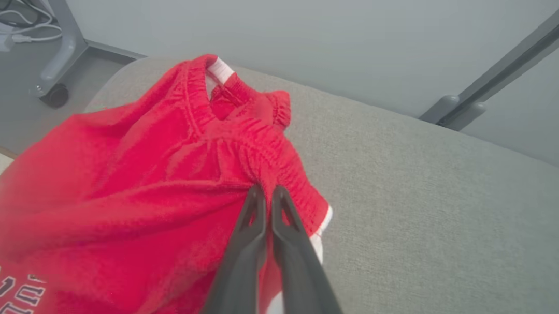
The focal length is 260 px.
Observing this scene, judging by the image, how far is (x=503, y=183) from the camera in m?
0.324

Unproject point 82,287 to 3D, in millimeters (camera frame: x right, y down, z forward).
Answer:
(-118, 78, 145)

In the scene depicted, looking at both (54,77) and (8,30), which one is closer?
(54,77)

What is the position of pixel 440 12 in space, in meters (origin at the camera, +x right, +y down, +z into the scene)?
(0.266, -0.240, 0.420)

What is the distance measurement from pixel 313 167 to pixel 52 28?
1060 mm

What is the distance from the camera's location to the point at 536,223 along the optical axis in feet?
0.981

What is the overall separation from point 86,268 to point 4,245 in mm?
55

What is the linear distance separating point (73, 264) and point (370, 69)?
56.1 centimetres

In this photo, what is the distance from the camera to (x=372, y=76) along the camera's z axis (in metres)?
0.555

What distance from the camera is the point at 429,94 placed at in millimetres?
570

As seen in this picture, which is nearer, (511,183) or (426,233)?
(426,233)

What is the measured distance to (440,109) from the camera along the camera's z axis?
0.600m

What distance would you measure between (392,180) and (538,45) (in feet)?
1.409

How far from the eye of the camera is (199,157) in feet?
0.543

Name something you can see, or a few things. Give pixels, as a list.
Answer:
- red shorts [138,182]

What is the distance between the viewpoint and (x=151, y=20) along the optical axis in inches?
20.99

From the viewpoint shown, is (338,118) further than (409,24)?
No

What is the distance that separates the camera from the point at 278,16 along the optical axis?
1.552 feet
